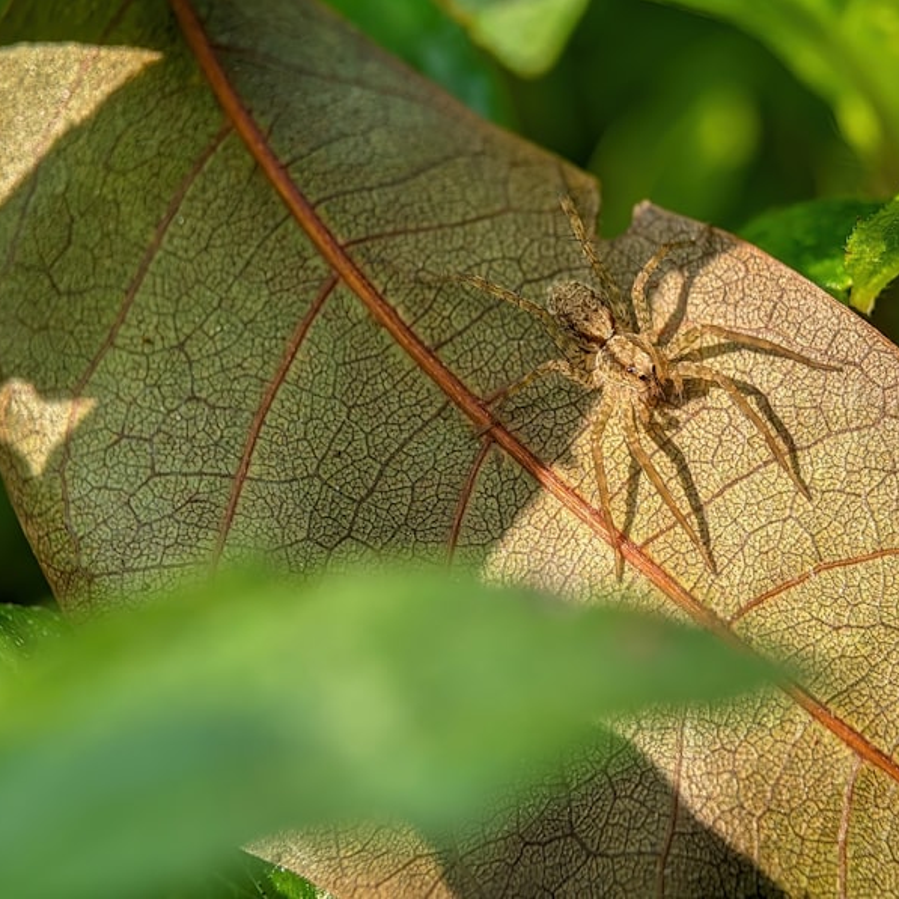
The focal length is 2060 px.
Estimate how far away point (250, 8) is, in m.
0.152
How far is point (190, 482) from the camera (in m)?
0.139
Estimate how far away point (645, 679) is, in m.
0.091
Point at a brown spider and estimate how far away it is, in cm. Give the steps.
Position in the image: (636, 365)
Opposite edges: (482, 277), (804, 497)
Apparent size = √((804 − 482)² + (497 − 277)²) = 390 px
Actual size ≈ 2.8 cm
Distance = focal length × actual size ÷ apparent size = 2060 × 2.8 ÷ 390 = 14.8 cm
